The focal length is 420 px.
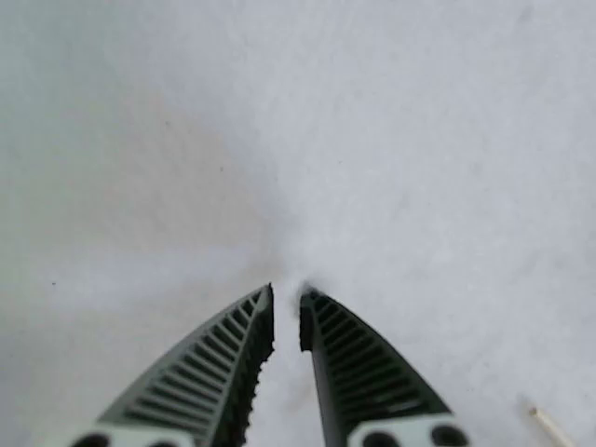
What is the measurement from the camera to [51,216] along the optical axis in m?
0.14

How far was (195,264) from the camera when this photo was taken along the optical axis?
0.457ft

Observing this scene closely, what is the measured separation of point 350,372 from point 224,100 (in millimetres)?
90

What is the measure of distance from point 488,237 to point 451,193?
0.02m

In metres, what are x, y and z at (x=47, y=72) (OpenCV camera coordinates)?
(-0.078, -0.048, 0.132)

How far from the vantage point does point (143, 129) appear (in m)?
0.13

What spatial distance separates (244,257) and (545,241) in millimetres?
101

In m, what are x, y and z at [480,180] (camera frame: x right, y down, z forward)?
(0.059, -0.015, 0.139)

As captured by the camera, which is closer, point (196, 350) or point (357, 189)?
point (196, 350)

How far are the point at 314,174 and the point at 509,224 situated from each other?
67mm

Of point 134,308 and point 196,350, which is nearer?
point 196,350

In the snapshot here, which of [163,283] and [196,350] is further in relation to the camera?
[163,283]

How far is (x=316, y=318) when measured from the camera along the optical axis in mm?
116

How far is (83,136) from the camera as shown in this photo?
134 millimetres

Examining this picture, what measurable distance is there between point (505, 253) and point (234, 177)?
0.308 feet

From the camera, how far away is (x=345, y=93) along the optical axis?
0.13 m

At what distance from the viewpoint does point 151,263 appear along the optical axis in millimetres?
139

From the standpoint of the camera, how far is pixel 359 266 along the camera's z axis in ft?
0.46

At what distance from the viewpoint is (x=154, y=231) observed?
0.14 metres

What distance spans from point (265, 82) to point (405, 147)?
50 mm

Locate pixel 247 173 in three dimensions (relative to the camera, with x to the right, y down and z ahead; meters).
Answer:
(-0.017, -0.017, 0.136)
